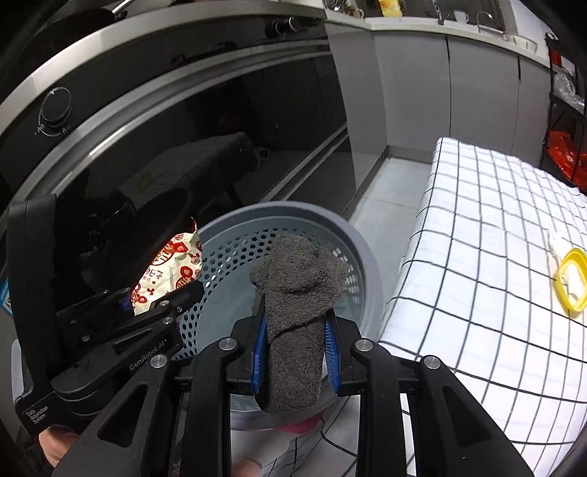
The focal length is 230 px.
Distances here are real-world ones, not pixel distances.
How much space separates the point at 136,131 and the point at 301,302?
296mm

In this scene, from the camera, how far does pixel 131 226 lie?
0.257 meters

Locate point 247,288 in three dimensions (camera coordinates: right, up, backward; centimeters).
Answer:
(-7.8, -6.4, -36.5)

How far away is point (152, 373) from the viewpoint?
0.057 metres

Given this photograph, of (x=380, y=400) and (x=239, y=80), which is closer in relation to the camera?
(x=380, y=400)

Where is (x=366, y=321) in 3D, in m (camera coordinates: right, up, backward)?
(0.056, -0.056, -0.165)

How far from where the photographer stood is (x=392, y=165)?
43.17 inches

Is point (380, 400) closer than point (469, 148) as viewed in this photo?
Yes

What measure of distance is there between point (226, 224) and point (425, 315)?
270 millimetres

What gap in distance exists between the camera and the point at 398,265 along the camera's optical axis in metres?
0.714

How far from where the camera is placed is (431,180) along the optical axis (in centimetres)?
29.2

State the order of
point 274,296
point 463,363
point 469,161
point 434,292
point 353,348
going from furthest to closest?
point 469,161, point 434,292, point 463,363, point 274,296, point 353,348

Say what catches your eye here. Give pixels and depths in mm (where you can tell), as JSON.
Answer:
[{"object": "yellow ring-shaped lid", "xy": [572, 279]}, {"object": "dark grey fuzzy cloth", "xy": [296, 316], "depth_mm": 102}, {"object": "white checked cloth", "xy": [495, 257]}]

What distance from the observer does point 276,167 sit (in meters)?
0.459

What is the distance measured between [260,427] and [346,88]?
0.833 meters

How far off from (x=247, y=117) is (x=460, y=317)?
1.409ft

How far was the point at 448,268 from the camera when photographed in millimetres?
193

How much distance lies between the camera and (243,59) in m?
0.290
